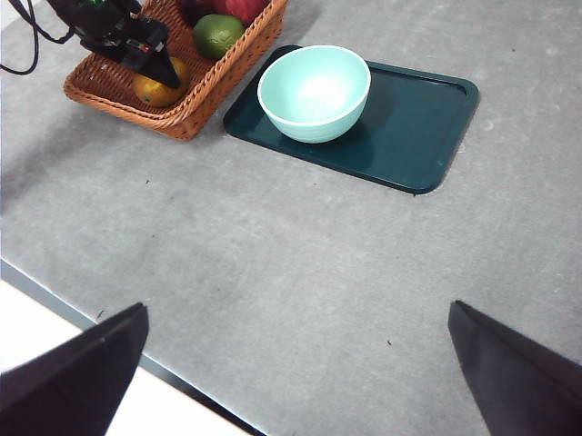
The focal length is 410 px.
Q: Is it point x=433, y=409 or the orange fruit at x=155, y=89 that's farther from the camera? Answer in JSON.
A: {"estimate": "orange fruit at x=155, y=89"}
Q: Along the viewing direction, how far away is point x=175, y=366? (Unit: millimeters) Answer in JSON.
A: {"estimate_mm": 360}
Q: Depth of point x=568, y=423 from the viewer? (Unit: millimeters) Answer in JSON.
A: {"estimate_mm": 75}
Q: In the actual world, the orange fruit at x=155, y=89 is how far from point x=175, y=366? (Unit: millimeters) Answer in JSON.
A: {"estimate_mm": 318}
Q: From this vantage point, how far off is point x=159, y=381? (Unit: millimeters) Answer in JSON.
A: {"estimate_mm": 357}
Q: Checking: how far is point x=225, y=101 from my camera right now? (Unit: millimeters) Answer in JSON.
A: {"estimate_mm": 530}
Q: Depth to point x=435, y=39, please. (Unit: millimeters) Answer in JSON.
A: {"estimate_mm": 523}
